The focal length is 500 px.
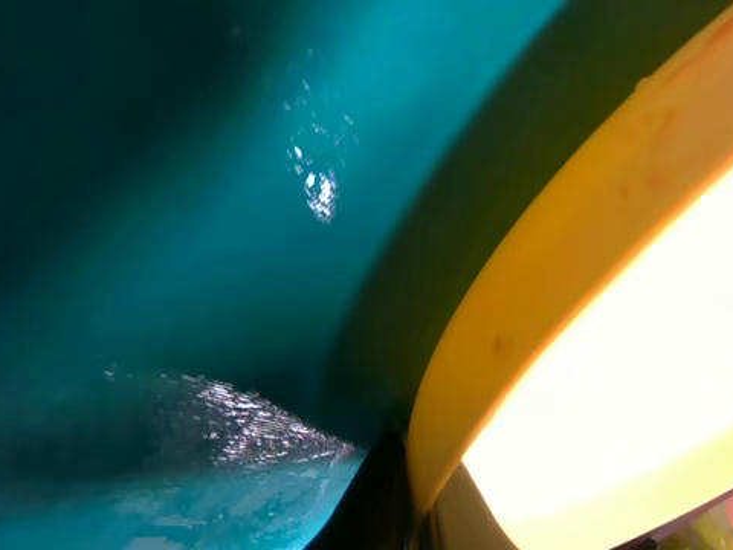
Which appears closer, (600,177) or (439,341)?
(600,177)

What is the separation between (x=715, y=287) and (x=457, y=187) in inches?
3.23

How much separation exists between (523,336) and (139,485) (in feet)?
0.195

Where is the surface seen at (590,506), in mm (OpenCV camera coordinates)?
(76, 79, 162)

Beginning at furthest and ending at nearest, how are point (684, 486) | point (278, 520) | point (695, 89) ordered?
point (684, 486) → point (278, 520) → point (695, 89)

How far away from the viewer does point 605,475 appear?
159 mm

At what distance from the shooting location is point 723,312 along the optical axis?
0.116 meters

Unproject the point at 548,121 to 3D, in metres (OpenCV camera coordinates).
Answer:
(0.024, -0.020, 0.064)

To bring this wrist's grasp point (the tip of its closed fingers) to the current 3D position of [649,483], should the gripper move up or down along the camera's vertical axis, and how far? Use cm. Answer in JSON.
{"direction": "down", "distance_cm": 4.0}

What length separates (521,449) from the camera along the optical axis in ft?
0.383

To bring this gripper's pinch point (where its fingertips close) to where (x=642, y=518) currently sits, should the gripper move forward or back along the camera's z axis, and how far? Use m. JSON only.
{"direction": "forward", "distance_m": 0.070}

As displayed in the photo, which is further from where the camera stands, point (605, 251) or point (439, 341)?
point (439, 341)

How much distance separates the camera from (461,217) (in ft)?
0.226

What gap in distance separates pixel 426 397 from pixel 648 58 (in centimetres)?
5.9

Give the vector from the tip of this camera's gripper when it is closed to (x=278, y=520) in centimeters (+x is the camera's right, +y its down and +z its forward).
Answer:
(-2.5, 1.4, 0.4)

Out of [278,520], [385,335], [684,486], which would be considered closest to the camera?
[385,335]

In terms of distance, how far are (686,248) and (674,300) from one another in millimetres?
17

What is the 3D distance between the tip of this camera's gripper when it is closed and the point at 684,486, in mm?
134

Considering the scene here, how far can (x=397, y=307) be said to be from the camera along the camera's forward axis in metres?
0.076

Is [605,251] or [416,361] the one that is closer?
[605,251]

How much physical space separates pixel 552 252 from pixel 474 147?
18 mm

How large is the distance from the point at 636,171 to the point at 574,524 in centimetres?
14.3

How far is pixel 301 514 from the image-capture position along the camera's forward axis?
101mm

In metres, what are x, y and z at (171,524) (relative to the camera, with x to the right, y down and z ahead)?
(-0.032, 0.042, 0.085)

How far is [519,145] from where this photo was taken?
0.212 ft

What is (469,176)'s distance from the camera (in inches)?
2.54

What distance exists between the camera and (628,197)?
0.195 feet
